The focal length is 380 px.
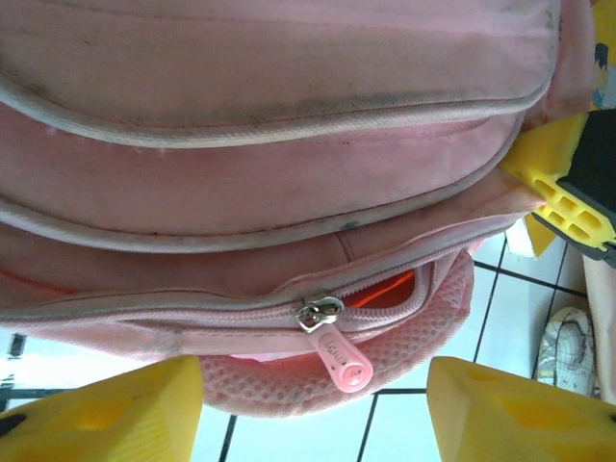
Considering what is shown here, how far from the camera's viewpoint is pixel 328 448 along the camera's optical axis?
9.30 inches

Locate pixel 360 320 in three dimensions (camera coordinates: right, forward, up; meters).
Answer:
(0.017, 0.120, -0.027)

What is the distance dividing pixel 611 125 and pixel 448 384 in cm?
15.5

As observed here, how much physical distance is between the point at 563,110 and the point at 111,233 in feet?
0.692

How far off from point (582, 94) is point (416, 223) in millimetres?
129

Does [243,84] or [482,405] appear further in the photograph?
[243,84]

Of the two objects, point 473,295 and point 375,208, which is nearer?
point 375,208

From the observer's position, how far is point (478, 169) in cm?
16.4

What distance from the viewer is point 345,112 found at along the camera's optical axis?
0.378ft

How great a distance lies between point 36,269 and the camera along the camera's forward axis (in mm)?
102

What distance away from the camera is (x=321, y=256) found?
0.124 m

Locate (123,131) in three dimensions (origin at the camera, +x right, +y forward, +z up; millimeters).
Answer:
(-45, 93, 25)

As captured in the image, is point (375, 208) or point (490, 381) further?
point (375, 208)

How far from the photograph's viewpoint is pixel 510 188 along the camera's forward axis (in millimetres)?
181

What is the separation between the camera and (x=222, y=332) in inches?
4.31

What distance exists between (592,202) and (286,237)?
13.6 cm

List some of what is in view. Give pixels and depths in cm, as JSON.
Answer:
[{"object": "student bag", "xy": [269, 192], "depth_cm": 11.7}]

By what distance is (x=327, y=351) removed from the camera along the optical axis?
11.1 cm
